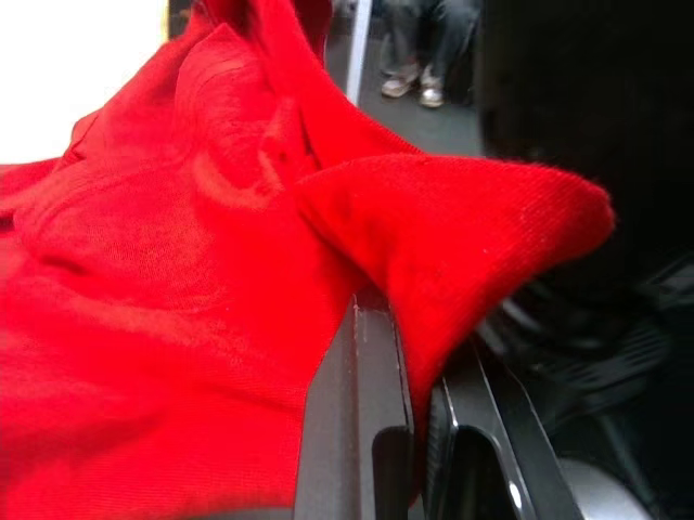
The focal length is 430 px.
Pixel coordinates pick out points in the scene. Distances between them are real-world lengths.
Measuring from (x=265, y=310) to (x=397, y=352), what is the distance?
49 mm

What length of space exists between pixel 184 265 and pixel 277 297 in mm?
32

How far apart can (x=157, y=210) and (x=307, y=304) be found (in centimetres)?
6.7

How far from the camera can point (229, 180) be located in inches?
5.05

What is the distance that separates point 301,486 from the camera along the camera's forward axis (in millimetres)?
56

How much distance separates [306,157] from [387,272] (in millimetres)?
64

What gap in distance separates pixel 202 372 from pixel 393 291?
0.06 m

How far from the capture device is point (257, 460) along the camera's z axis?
89 millimetres

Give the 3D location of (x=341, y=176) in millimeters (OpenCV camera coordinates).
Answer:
(-1, -16, 84)

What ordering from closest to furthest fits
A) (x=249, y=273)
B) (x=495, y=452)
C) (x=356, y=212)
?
(x=495, y=452)
(x=356, y=212)
(x=249, y=273)

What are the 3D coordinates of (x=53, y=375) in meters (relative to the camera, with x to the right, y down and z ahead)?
(-0.075, 0.030, 0.107)

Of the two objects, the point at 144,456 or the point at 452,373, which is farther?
the point at 144,456

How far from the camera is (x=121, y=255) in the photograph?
0.12 meters

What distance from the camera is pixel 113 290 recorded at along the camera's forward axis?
120mm

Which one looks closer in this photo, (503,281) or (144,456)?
(503,281)

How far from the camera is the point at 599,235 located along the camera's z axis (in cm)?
6.0

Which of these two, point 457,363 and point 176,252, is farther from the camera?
point 176,252

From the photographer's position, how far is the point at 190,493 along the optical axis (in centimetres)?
8.9

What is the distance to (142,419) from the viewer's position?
0.10m

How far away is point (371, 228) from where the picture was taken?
7.7 cm

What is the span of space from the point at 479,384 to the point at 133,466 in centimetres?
8.0

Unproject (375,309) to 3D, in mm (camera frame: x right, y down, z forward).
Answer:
(5, 8, 69)

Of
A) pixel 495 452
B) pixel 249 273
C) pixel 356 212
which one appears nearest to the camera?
pixel 495 452
